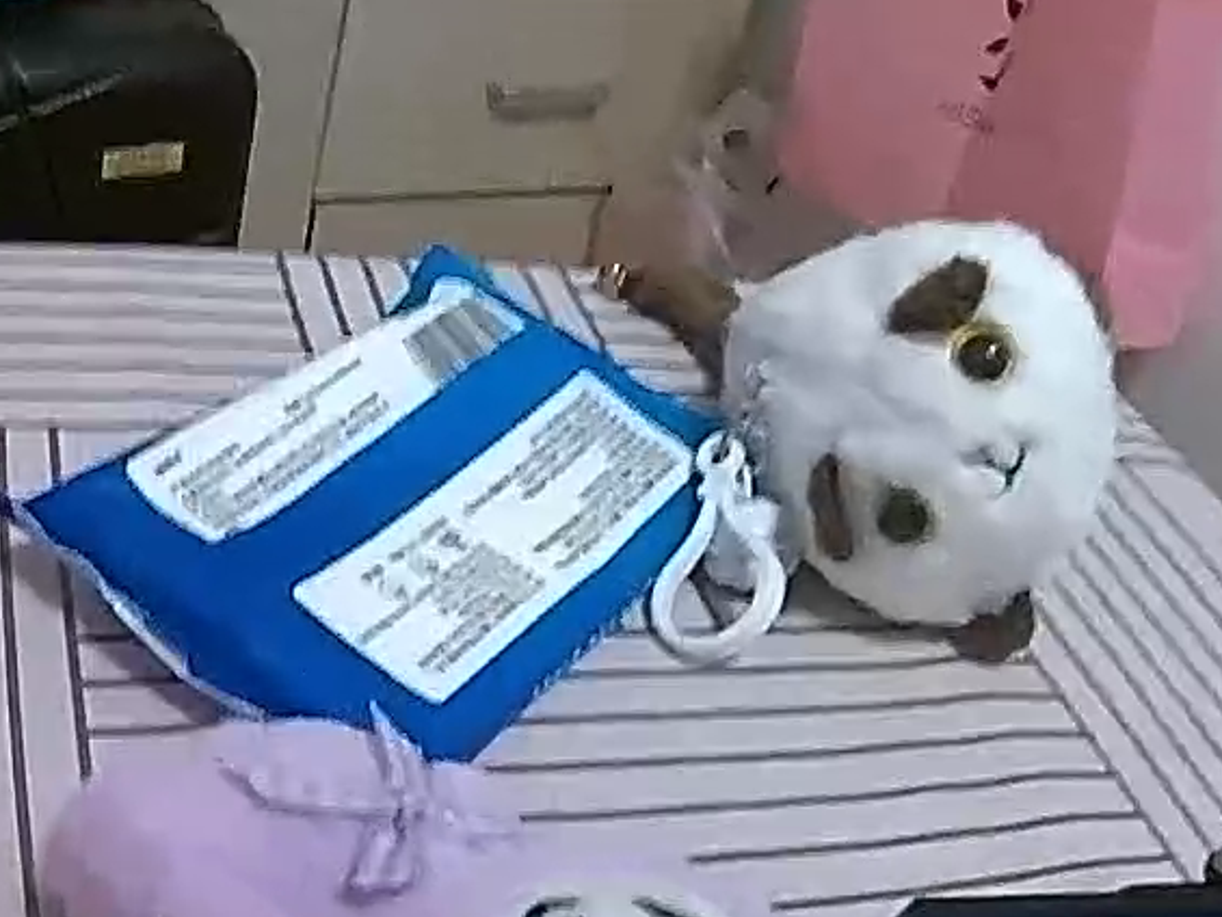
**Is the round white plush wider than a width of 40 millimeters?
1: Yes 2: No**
1

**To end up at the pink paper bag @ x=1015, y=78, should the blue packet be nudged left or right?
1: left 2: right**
2

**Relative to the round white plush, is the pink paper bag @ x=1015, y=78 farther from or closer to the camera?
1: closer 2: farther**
2

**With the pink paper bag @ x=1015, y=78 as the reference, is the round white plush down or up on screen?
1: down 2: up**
1

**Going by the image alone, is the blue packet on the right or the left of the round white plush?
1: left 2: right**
1

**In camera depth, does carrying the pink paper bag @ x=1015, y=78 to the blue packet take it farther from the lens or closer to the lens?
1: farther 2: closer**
2

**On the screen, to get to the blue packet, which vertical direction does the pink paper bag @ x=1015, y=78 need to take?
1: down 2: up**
1

